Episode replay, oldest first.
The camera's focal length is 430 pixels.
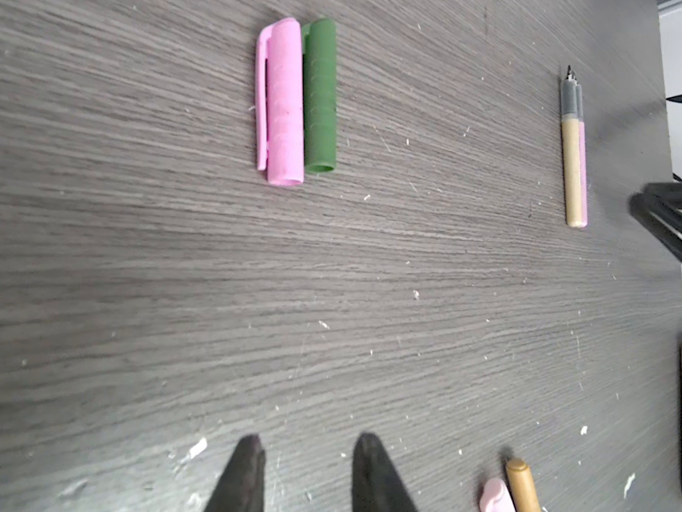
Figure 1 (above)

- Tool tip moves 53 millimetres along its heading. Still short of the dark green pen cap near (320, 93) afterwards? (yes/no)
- yes
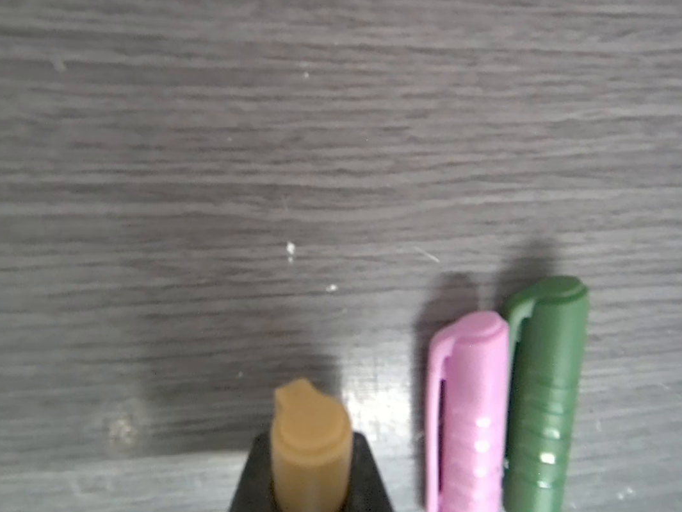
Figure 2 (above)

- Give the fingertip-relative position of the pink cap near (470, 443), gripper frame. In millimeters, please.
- The three-part move needed to put the fingertips on the pink cap near (470, 443) is 38 millimetres to the right, 2 millimetres up and 3 millimetres forward.
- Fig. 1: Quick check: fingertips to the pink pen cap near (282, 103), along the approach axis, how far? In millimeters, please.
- The fingertips would draw level with the pink pen cap near (282, 103) after a forward move of 95 millimetres.
